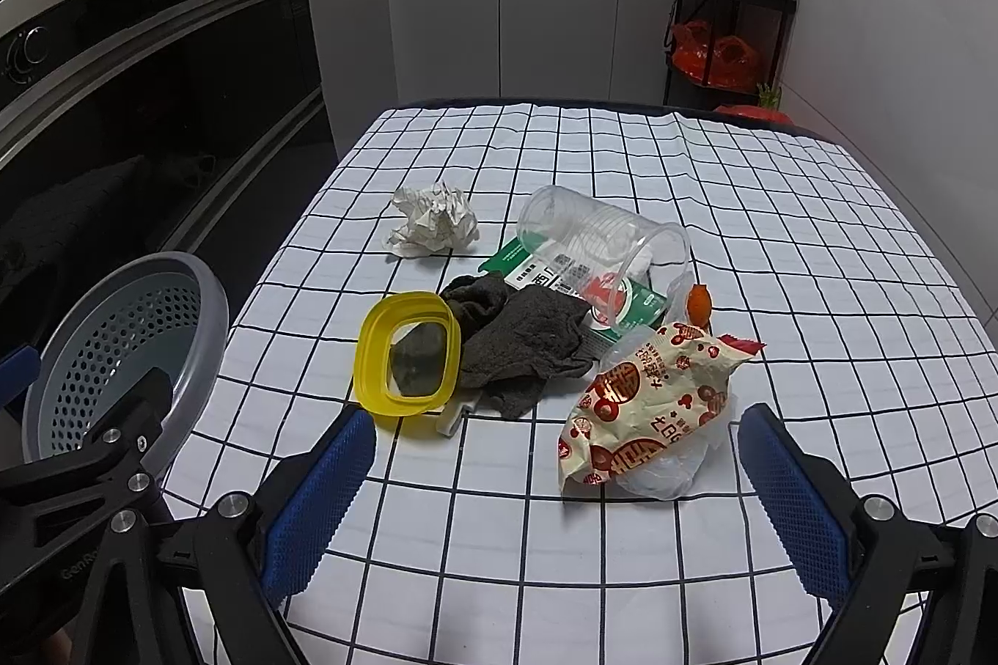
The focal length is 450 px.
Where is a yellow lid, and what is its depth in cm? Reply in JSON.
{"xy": [409, 339], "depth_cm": 26.9}
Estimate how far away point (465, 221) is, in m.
0.342
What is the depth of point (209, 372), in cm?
24.3
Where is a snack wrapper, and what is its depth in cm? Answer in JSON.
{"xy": [670, 385], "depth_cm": 19.7}
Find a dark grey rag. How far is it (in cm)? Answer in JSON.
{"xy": [531, 342], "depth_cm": 26.1}
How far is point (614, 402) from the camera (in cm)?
19.9
